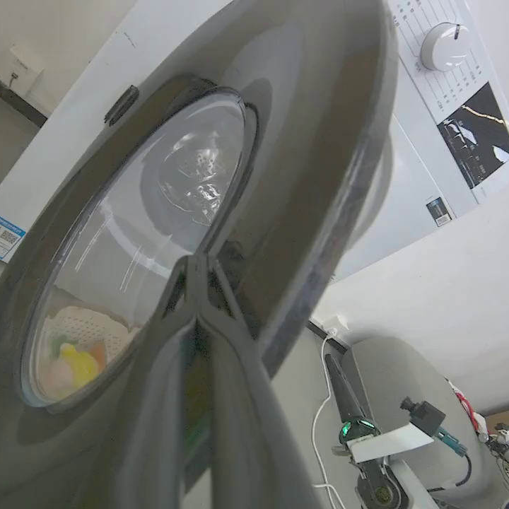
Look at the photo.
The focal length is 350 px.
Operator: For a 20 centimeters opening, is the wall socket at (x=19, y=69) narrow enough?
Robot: Yes
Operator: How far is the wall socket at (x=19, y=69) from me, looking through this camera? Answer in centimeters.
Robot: In camera coordinates, the wall socket at (x=19, y=69) has a depth of 96.4 centimeters.
